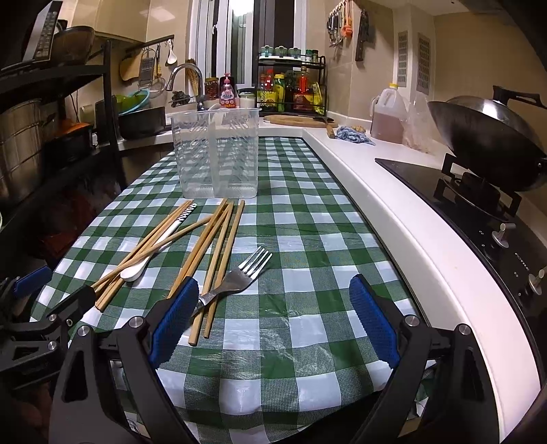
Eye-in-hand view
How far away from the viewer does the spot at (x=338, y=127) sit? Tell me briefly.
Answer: The spot at (x=338, y=127) appears at a camera distance of 85 centimeters.
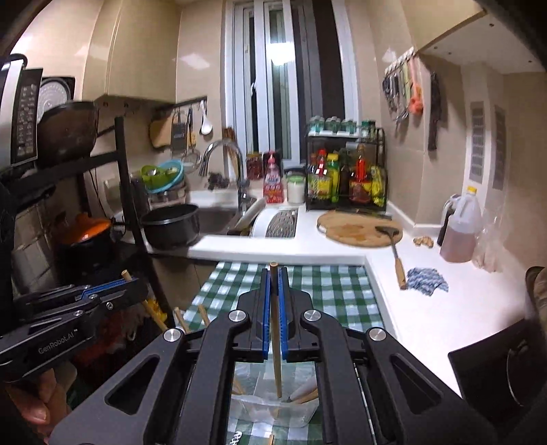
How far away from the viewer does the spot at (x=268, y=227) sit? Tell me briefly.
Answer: The spot at (x=268, y=227) appears at a camera distance of 78 centimeters.
